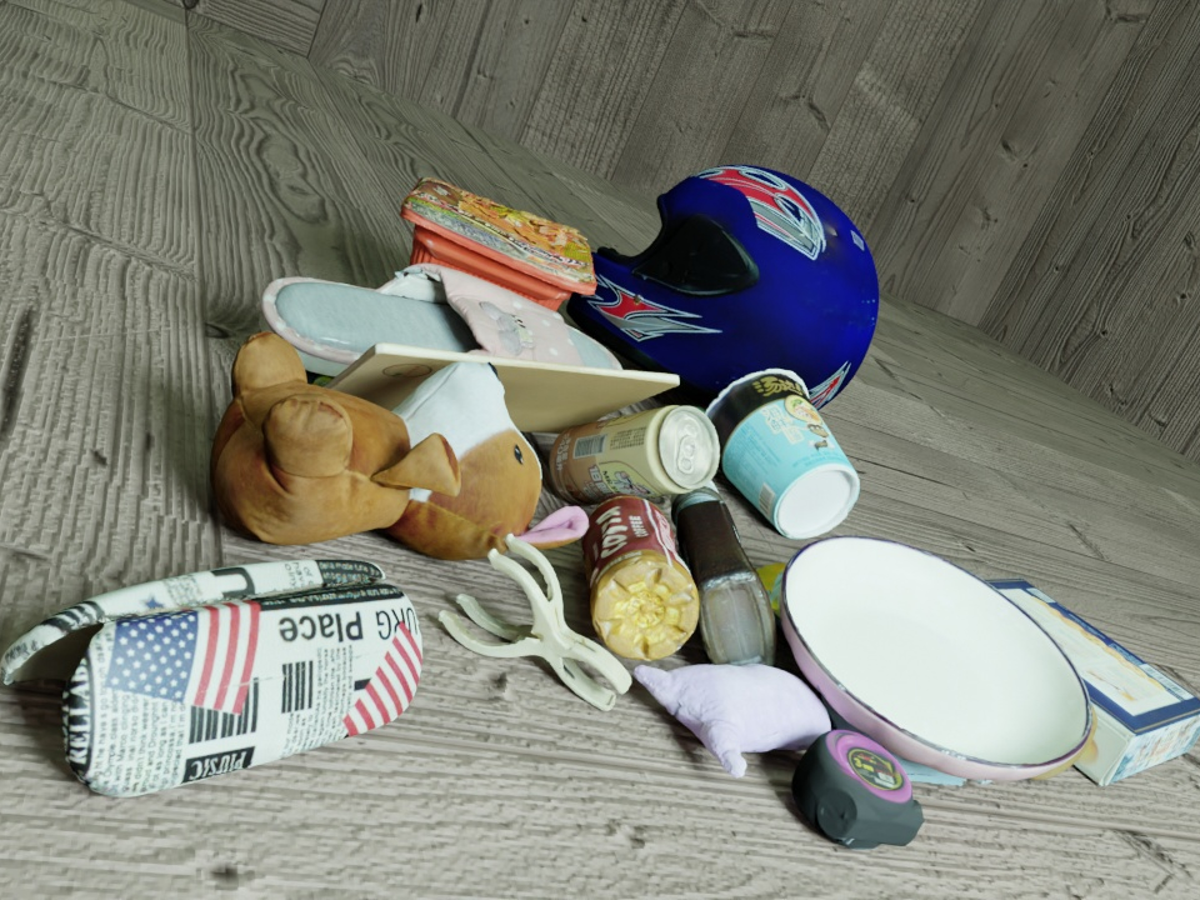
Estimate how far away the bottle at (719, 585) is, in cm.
73.0
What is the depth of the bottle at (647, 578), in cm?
67.6
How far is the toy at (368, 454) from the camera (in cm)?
62.7
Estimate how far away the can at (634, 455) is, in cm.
78.0
